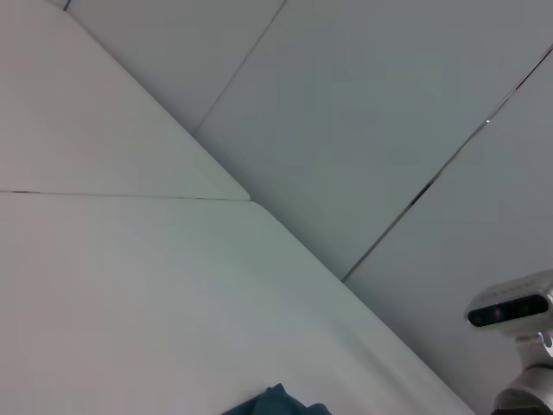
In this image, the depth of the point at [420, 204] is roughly 0.814 meters.
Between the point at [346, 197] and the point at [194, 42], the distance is 0.410 meters.
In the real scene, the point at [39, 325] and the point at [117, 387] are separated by 0.068 meters, point to point.
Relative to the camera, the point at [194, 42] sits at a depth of 0.980 meters.
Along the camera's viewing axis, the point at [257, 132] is 0.933 meters out.
